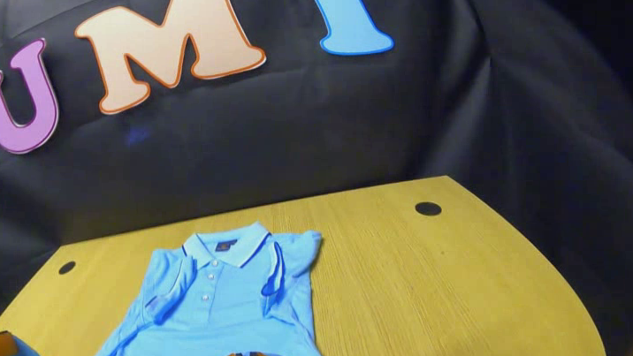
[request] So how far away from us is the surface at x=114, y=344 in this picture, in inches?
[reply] Around 9.2 in.
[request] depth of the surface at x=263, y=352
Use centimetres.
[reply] 25.4 cm.
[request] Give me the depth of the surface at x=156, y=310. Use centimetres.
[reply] The depth is 29.0 cm.
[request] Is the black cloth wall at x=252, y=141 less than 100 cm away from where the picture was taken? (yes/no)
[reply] Yes.
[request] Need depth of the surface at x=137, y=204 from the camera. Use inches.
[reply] 22.0 in or so.
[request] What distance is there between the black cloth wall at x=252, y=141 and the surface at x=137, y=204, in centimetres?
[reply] Looks like 31.6 cm.
